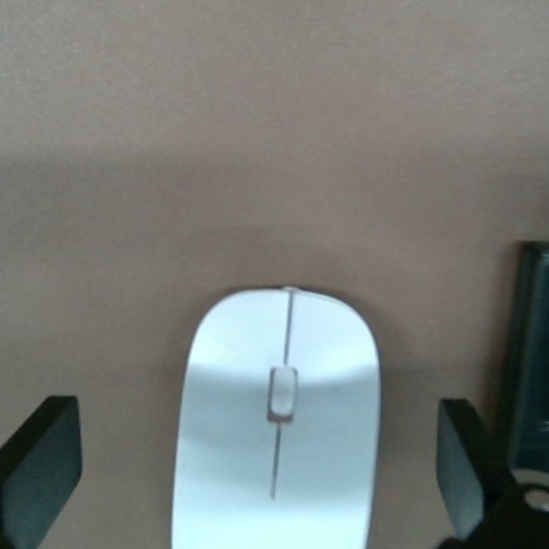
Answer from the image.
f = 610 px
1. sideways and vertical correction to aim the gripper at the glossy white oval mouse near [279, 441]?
0.2 in right; 0.1 in down
